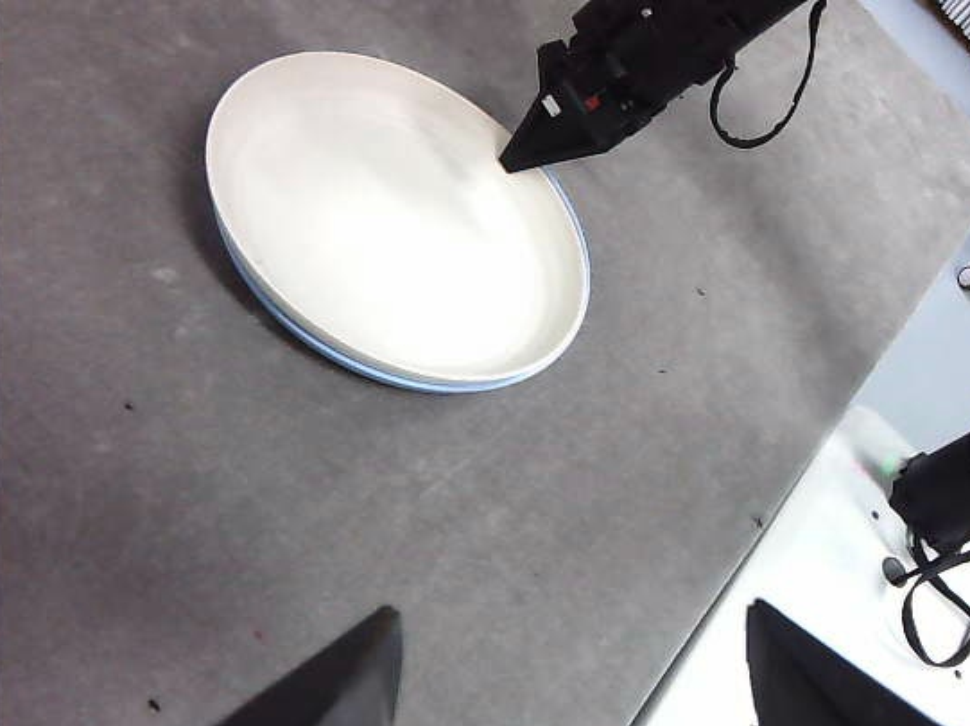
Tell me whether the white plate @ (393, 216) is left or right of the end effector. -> Left.
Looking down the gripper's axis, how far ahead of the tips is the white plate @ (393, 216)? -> About 354 mm.
